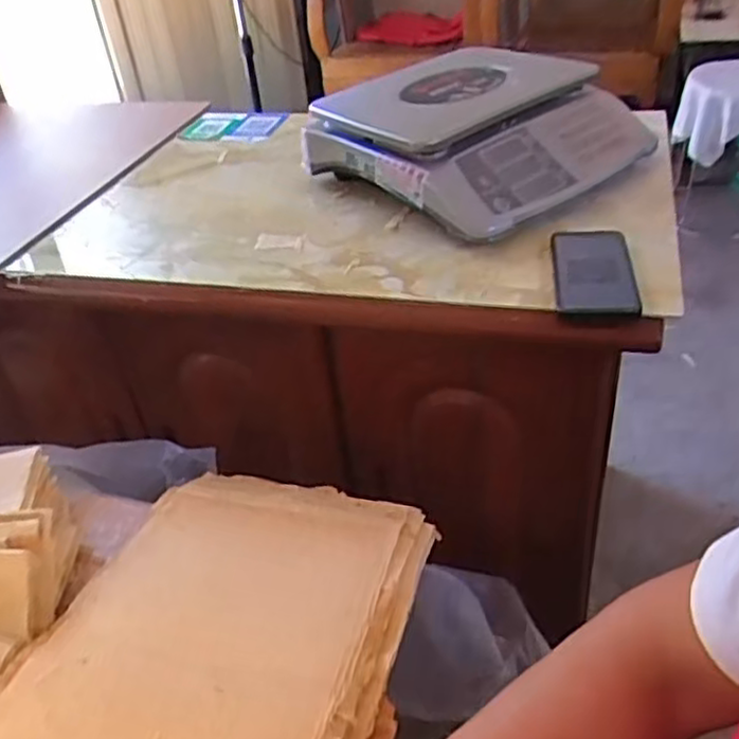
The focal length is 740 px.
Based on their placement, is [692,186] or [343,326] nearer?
[343,326]

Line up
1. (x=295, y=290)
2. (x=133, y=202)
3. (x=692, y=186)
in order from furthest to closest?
(x=692, y=186)
(x=133, y=202)
(x=295, y=290)

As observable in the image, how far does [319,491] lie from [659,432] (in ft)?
3.11

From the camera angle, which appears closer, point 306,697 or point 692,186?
point 306,697

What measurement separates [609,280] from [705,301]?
120.3 cm

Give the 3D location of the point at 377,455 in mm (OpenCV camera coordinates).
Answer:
(11, 115, 992)

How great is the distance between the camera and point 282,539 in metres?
0.75

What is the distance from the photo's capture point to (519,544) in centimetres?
99.1

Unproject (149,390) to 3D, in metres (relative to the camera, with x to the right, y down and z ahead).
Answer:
(-0.303, 0.029, 1.027)

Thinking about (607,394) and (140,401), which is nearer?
(607,394)

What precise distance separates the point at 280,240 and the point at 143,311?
187mm

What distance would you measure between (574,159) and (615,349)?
0.28m

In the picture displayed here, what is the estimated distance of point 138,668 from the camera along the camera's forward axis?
61.8 centimetres

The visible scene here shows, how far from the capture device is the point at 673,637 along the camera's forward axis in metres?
0.41

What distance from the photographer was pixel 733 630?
36.1cm

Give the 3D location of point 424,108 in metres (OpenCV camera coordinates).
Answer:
(0.070, -0.333, 0.948)

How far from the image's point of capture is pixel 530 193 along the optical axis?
860 mm

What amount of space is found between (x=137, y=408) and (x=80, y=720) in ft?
1.78

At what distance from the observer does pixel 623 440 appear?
1496 mm

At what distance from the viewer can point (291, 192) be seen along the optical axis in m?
1.05

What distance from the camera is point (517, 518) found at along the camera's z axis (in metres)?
0.97

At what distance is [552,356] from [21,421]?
33.04 inches

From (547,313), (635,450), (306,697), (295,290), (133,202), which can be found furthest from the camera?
(635,450)
